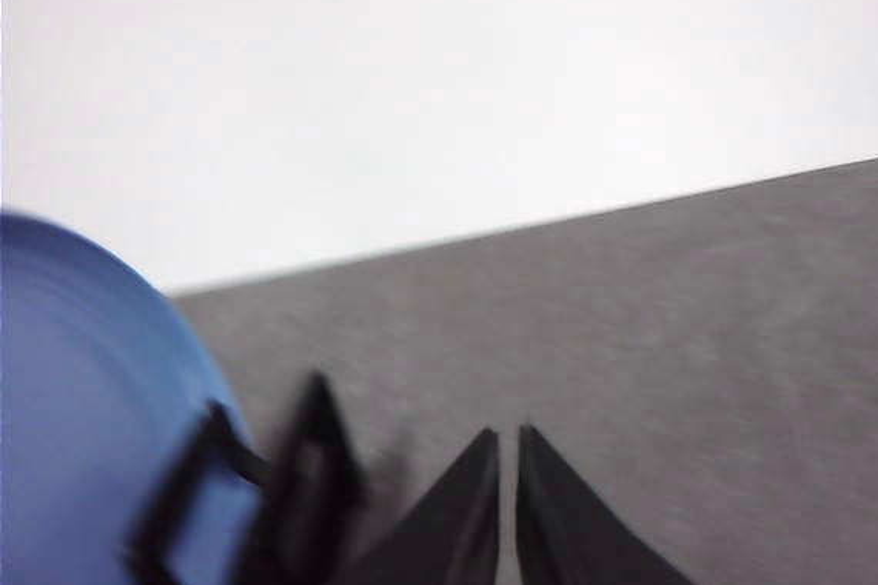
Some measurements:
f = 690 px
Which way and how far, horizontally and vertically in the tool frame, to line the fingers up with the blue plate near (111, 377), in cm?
Left: 19.5 centimeters; down: 9.6 centimeters
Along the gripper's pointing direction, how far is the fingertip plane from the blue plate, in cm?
Approximately 20.1 centimeters
